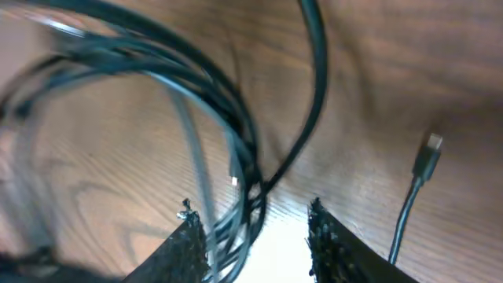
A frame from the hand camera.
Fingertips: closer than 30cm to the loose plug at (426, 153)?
yes
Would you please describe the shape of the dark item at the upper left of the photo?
It is long and thin, and it curves into loops.
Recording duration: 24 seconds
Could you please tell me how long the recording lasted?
The recording lasted 24 seconds.
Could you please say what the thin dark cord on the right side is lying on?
The cord is lying on the brown, wood-like surface.
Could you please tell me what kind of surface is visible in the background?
It is a brown surface that looks like wood.
